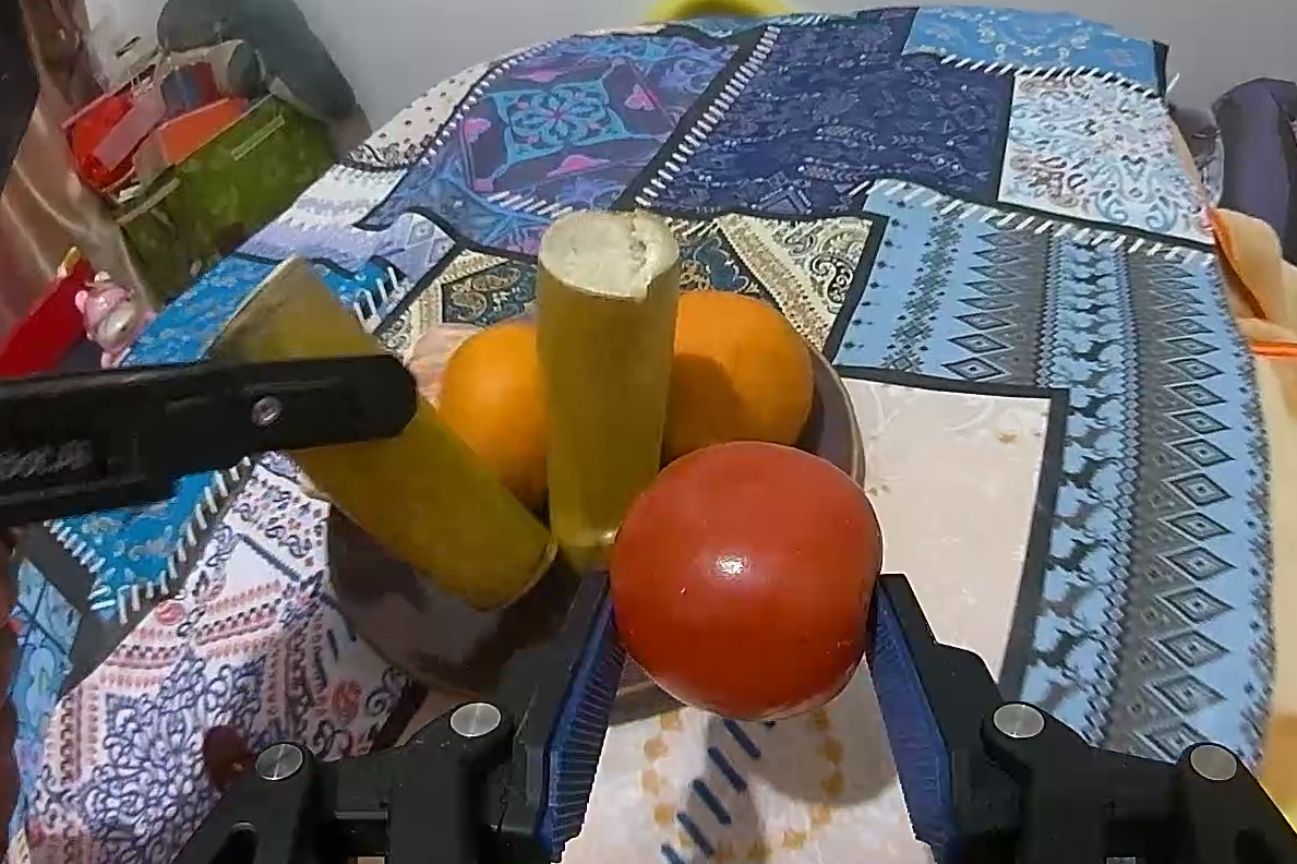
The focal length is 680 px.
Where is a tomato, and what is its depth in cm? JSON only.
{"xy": [744, 576], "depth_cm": 10.0}
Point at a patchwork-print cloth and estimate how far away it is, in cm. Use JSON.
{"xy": [977, 166], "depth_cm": 34.1}
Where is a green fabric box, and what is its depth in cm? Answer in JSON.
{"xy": [213, 187], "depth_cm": 103.5}
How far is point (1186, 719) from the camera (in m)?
0.146
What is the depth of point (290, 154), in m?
1.219
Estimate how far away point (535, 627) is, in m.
0.190
